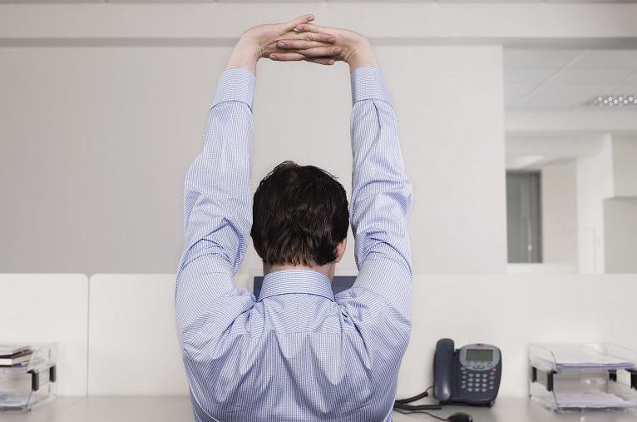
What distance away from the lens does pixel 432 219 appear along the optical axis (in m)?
4.34

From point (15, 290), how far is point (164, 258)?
2138 mm

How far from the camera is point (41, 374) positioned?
6.64 ft

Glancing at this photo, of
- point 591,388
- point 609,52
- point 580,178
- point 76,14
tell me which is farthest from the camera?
point 580,178

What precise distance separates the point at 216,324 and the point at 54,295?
1.45 metres

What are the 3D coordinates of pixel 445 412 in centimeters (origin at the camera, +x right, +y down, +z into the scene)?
(35, 56, 193)

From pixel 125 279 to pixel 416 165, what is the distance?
8.54 feet

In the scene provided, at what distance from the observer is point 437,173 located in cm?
436

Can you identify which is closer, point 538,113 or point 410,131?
point 410,131

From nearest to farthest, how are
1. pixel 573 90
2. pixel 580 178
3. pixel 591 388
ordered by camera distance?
1. pixel 591 388
2. pixel 573 90
3. pixel 580 178

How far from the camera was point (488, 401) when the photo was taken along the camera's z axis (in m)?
1.98

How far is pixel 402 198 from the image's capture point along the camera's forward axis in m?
1.00

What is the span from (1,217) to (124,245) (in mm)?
814

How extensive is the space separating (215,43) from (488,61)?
1.74 m

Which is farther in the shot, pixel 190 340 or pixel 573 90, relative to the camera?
pixel 573 90

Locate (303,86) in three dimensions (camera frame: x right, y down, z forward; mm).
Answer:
(-98, -792, 4357)

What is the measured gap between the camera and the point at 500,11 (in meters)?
4.19

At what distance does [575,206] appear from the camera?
10.7 m

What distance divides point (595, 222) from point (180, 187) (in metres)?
6.28

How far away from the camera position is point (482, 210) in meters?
4.36

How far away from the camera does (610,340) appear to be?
2.14 m

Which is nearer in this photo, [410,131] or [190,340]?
[190,340]

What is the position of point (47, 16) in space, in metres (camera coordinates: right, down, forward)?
(-1.65, -1.18, 4.15)
